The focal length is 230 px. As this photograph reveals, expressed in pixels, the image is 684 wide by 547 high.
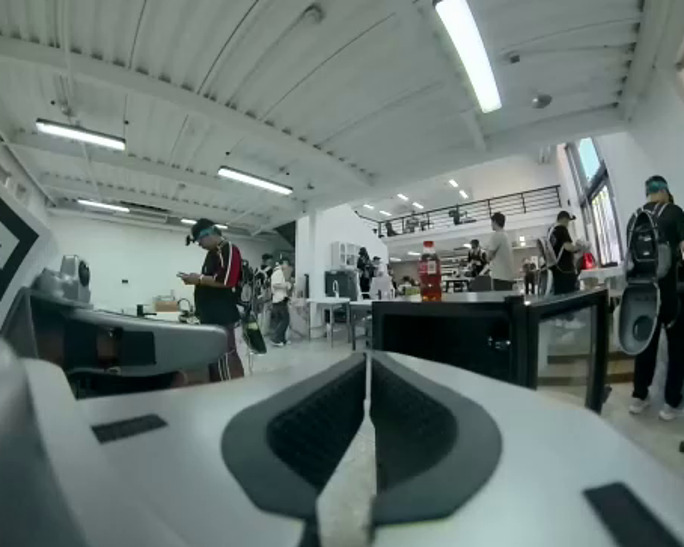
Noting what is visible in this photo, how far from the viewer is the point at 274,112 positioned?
1.999 m

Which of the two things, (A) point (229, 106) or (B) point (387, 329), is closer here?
(B) point (387, 329)

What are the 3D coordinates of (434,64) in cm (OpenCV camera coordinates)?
(74.3, -172.8, 131.7)

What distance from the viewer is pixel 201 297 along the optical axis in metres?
1.659

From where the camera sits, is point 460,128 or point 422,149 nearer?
point 460,128

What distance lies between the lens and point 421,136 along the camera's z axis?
2.394 metres

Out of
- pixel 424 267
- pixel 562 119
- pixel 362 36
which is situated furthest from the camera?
pixel 562 119

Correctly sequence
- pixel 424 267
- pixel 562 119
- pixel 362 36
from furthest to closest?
pixel 562 119
pixel 362 36
pixel 424 267

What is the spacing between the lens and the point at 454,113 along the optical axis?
1.915m

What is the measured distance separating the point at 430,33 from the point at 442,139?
5.034ft

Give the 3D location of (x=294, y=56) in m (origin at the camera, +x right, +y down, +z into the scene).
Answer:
(-0.428, -1.686, 1.319)

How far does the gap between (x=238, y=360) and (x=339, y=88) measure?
100.07 inches

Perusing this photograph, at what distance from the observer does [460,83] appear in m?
1.467

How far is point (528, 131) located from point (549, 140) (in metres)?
0.285

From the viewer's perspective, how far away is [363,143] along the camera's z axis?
2.626 m

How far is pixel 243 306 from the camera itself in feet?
6.072

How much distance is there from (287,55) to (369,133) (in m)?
1.352

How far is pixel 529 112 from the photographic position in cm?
165.4

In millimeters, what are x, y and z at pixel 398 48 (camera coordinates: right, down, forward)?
(398, -1715, 1213)

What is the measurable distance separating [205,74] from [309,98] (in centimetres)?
99.3

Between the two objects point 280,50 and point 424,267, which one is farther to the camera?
point 280,50

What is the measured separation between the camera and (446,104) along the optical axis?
1797 millimetres

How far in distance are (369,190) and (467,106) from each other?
2157 millimetres
